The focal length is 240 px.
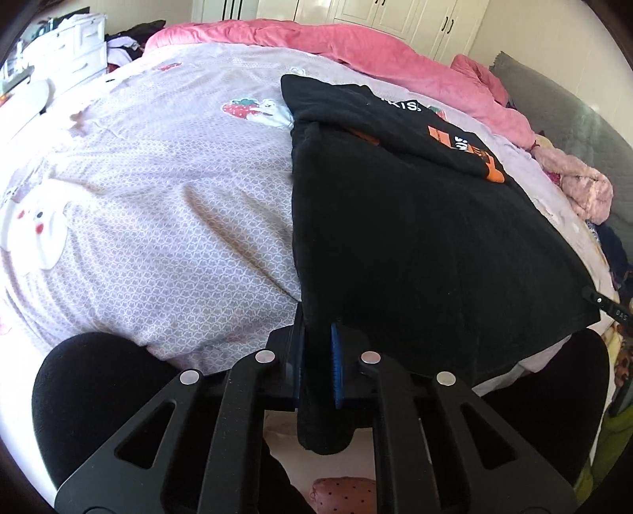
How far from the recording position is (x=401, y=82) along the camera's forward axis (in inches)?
19.05

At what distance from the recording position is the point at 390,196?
171mm

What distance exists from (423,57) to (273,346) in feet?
2.55

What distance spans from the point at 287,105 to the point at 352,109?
0.08 meters

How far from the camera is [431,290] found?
139 mm

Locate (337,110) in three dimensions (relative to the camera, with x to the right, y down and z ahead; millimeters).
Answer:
(23, -153, 233)

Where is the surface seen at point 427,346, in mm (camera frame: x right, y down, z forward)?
(63, 54, 122)

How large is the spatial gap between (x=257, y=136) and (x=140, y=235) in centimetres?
13.7

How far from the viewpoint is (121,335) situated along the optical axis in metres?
0.10

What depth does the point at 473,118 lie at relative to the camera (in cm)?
51.5

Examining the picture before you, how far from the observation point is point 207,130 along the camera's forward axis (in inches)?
7.75

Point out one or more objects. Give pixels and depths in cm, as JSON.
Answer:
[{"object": "bed", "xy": [158, 218], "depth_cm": 12.9}, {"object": "black shirt", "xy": [415, 237], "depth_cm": 15.8}]

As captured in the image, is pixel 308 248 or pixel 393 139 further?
pixel 393 139

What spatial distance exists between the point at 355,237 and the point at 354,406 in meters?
0.10

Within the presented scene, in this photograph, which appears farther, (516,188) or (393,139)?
(516,188)

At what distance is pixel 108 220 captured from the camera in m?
0.12

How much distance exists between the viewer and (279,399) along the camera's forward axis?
2.58 inches

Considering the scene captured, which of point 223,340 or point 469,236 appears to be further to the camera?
point 469,236
